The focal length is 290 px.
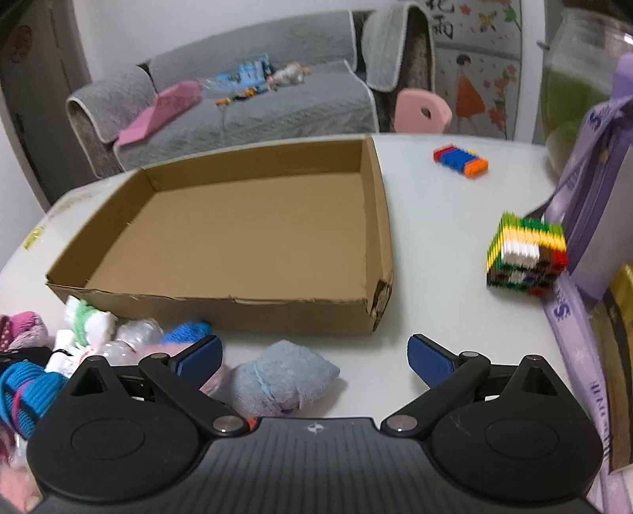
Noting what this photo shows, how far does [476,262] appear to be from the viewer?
0.220 metres

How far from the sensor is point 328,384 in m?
0.150

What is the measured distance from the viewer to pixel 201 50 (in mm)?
1175

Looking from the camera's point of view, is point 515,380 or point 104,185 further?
point 104,185

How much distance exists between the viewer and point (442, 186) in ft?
0.996

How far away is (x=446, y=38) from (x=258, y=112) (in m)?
0.821

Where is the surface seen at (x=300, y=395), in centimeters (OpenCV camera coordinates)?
(-0.8, 6.4, 14.1)

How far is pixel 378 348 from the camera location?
0.599ft

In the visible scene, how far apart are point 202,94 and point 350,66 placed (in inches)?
28.39

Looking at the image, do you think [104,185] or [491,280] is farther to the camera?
[104,185]

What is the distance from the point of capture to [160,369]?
7.8 cm

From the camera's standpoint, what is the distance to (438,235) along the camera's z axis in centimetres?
24.9

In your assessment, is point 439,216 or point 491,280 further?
point 439,216

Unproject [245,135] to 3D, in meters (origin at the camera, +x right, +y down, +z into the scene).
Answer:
(-0.260, -0.500, 1.002)

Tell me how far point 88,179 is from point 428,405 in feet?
8.292

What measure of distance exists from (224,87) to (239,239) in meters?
1.263

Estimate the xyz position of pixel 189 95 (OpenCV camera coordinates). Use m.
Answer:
(-0.556, -0.773, 1.054)

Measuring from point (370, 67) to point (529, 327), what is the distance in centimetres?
103.8

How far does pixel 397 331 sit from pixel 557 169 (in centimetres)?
33.2

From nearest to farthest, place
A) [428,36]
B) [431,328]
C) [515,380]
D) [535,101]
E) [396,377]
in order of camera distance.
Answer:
[515,380]
[396,377]
[431,328]
[428,36]
[535,101]

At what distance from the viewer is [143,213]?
1.127 ft

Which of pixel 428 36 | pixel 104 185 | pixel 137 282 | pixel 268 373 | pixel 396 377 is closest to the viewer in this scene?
pixel 268 373

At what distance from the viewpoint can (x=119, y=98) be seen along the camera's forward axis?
40.25 inches
